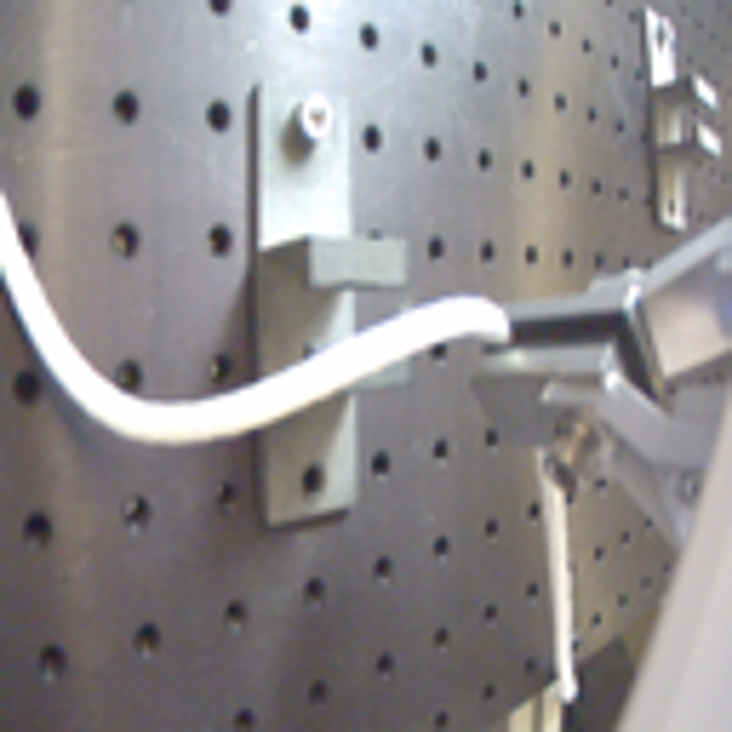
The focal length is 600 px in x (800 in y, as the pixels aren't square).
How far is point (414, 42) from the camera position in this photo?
18.5cm

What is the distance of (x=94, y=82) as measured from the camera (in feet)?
0.41

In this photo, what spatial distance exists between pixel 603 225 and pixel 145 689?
8.90 inches

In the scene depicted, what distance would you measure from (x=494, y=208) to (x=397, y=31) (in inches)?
2.33

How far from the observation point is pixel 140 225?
0.14 m

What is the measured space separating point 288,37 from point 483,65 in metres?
0.08

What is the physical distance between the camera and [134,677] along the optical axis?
135 millimetres

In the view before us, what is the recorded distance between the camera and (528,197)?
0.721 feet

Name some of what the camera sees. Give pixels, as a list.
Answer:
- cable [203, 403]
- grey clip [317, 300]

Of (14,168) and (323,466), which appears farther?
(323,466)

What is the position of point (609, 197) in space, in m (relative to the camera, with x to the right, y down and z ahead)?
(0.109, -0.059, 0.256)

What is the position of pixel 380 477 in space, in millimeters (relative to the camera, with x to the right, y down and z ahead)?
(3, 24, 181)

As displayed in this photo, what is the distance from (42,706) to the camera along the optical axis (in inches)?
4.75

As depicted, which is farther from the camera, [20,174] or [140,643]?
[140,643]

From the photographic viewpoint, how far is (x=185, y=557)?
0.471 feet

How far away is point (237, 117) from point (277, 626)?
0.340ft

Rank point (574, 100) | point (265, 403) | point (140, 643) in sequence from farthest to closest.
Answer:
1. point (574, 100)
2. point (140, 643)
3. point (265, 403)

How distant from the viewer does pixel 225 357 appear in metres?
0.15
